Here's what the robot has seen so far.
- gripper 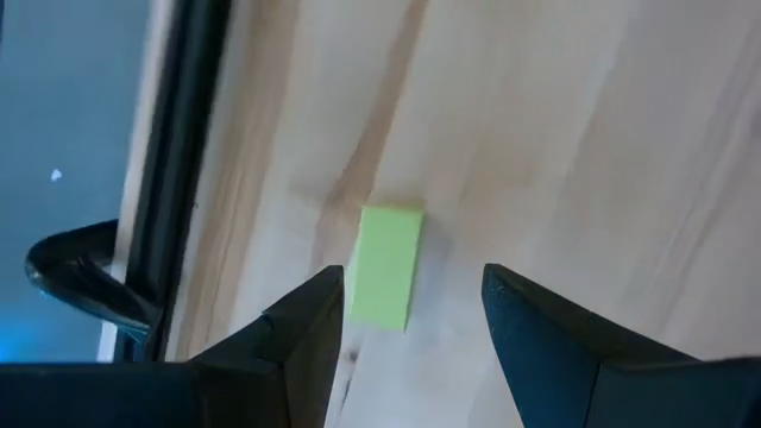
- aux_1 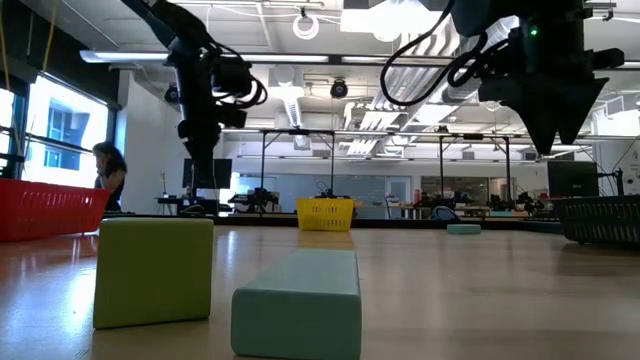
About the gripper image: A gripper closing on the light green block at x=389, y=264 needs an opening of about 36 mm.
